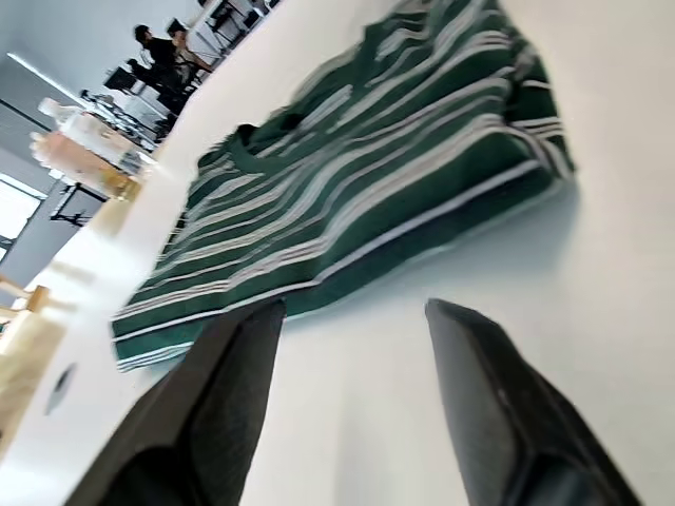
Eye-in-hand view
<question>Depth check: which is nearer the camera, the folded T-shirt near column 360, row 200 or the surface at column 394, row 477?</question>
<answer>Should be the surface at column 394, row 477.</answer>
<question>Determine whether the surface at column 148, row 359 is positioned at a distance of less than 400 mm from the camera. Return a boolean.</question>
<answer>True</answer>
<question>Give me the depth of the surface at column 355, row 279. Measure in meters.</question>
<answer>0.147 m from the camera.</answer>
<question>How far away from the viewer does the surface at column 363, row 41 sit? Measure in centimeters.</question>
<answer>I'd say 26.9 cm.</answer>
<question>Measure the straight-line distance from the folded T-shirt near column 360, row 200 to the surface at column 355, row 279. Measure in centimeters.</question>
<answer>Roughly 3.7 cm in a straight line.</answer>
